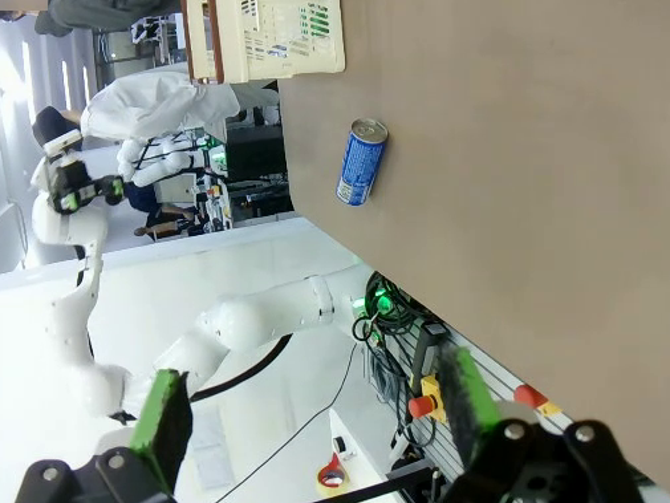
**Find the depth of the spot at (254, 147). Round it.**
313 centimetres.

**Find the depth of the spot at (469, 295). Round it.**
55 centimetres.

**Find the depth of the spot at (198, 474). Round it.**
226 centimetres.

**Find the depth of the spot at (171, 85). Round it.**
174 centimetres.

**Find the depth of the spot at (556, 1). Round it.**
32 centimetres.

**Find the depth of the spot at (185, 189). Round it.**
352 centimetres.

